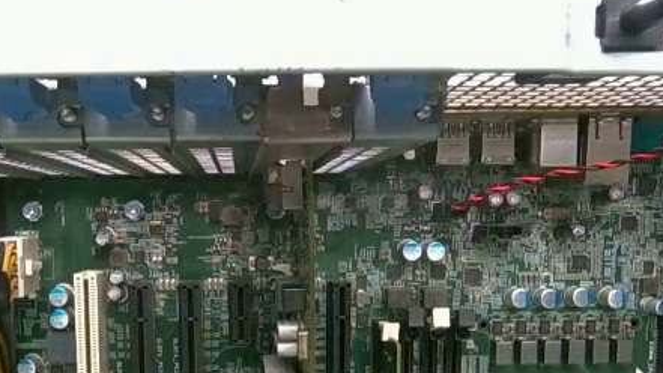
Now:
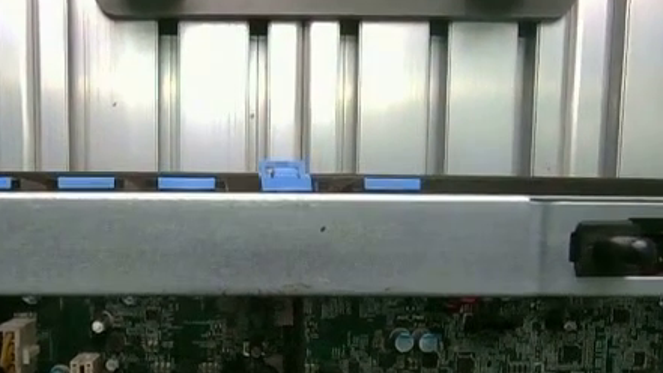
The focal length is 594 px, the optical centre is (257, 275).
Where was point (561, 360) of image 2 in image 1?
[570, 269]
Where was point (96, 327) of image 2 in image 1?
[99, 239]
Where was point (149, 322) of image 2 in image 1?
[153, 237]
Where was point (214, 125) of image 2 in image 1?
hidden
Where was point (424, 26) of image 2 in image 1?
out of view
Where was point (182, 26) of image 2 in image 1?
out of view
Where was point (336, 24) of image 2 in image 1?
out of view
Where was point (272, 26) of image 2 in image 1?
out of view
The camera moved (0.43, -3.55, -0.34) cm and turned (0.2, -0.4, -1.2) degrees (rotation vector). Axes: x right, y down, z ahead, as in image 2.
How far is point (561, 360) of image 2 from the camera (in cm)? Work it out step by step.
Match in image 1: (570, 269)
Lens distortion: small
Without the rotation = (570, 269) rotated by (-0.2, 0.4, 1.2) degrees = (575, 278)
Disparity in y = 278 - 360 = -82 px
Pixels from centre = 278 - 275 = 3 px
Depth = (focal length * move down - pixels from centre * move ahead) / disparity = (594 * (-3.55) - 3 * (-0.34)) / (-82) = (-2108.7 - (-1.02)) / (-82) = -2107.68 / (-82) = 25.7 cm
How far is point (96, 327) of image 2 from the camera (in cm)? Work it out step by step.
Match in image 1: (99, 239)
Lens distortion: small
Without the rotation = (99, 239) rotated by (-0.2, 0.4, 1.2) degrees = (104, 238)
Disparity in y = 238 - 327 = -89 px
Pixels from centre = 238 - 275 = -37 px
Depth = (focal length * move down - pixels from centre * move ahead) / disparity = (594 * (-3.55) - (-37) * (-0.34)) / (-89) = (-2108.7 - 12.58) / (-89) = -2121.28 / (-89) = 23.8 cm
